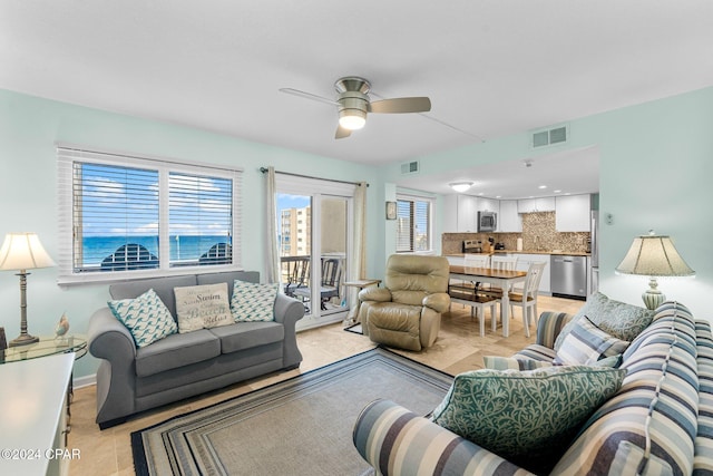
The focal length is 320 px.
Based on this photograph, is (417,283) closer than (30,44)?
No

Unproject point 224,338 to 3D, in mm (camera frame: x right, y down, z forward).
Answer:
(-1101, 836, 2656)

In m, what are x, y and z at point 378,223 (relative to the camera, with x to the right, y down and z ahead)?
(0.37, -0.24, 5.36)

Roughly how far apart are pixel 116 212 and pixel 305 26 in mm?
2599

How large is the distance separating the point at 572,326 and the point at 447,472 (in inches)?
63.9

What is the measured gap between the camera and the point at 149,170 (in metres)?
3.25

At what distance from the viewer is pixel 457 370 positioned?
312 cm

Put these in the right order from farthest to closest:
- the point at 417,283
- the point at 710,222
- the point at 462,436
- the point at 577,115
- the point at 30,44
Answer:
the point at 417,283
the point at 577,115
the point at 710,222
the point at 30,44
the point at 462,436

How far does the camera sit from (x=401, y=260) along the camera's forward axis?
4.38 metres

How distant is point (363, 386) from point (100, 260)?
271 cm

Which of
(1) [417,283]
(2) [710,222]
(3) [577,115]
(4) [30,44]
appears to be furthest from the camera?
(1) [417,283]

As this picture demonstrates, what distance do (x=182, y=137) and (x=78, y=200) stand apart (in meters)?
1.10

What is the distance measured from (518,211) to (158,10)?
7720mm

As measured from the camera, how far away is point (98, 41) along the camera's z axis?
1.88 meters

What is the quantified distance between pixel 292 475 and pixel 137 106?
3145mm

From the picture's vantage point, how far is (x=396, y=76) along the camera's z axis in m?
2.27

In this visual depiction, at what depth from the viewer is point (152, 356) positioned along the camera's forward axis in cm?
232

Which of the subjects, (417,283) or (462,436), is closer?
(462,436)

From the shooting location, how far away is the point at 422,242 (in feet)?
21.6

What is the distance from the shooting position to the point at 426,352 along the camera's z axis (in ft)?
11.7

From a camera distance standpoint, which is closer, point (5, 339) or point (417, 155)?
point (5, 339)

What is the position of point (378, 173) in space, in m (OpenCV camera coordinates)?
(0.36, -1.08, 5.34)

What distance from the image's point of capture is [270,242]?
4.00 m
